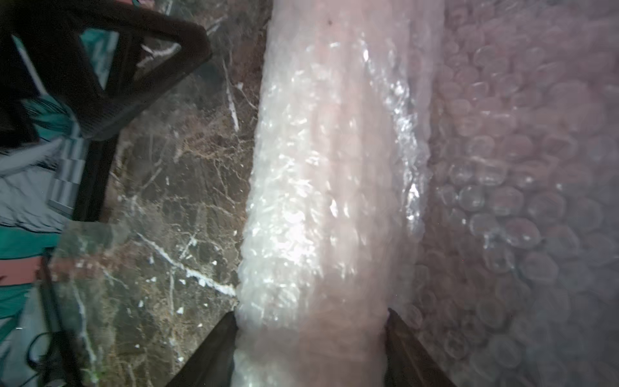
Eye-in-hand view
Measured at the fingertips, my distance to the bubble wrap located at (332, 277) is 3.3 centimetres.
